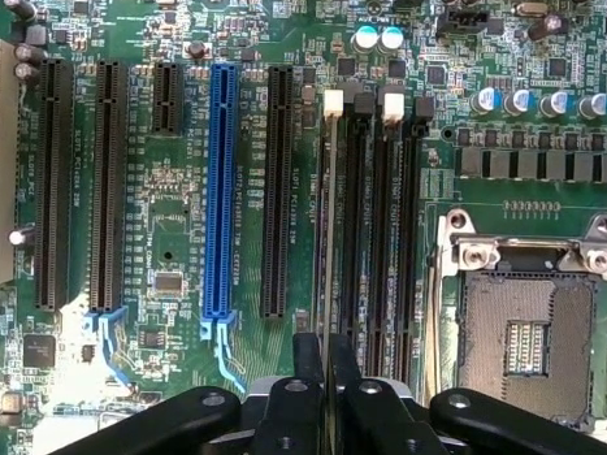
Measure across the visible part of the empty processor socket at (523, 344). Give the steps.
Real size ≈ 4.9 cm
Opposite edges: (460, 341), (589, 348)
Size in the image = sqrt((589 - 460)^2 + (348 - 341)^2) = 129 px
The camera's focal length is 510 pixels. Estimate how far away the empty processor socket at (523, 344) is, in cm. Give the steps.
Depth = focal length * real size / size in the image = 510 * 4.9 / 129 = 19.4 cm
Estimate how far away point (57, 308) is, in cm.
18.3
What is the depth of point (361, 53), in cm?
19.1
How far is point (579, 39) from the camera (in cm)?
19.1
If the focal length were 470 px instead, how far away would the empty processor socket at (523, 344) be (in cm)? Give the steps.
Depth = focal length * real size / size in the image = 470 * 4.9 / 129 = 17.9 cm
